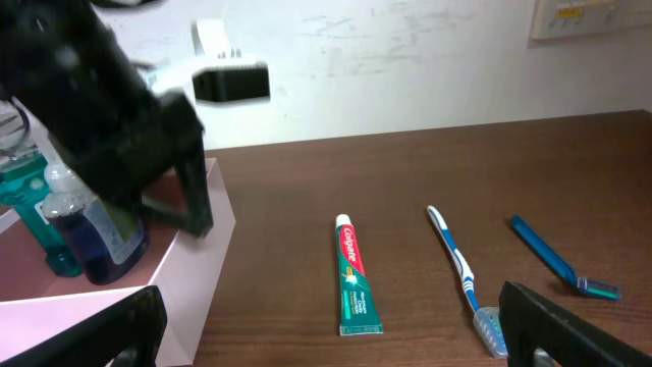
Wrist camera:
<question>How far should the hand move laterally to line up with the toothpaste tube? A rough figure will do. Reply in plain English.</question>
<answer>Roughly 0.03m right for the toothpaste tube.</answer>
<question>If the end effector travels 0.3m straight along where it's pointed, does it stop short of the toothpaste tube?</question>
<answer>nope</answer>
<question>In the direction the fingers point, how far is the blue razor @ <594, 289> ahead of the jaws? A rough figure will do. Reply in plain English.</question>
<answer>0.14m in the pointing direction.</answer>
<question>Is the blue razor @ <594, 289> further left than the gripper is?</question>
<answer>nope</answer>
<question>Shift needed to aim at the toothbrush @ <487, 319>, excluding any forward motion? A rough figure will do. Reply in plain English.</question>
<answer>Correction is 0.05m right and 0.00m down.</answer>
